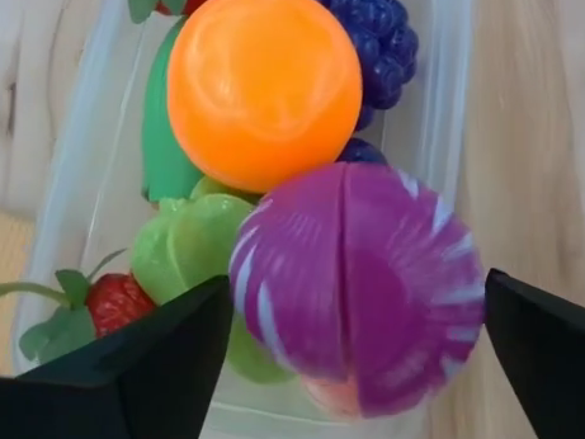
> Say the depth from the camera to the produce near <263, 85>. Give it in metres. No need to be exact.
Depth: 0.09 m.
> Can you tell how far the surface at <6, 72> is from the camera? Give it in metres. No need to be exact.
It's about 0.21 m away.
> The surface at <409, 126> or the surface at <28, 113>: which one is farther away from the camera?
I'd go with the surface at <28, 113>.
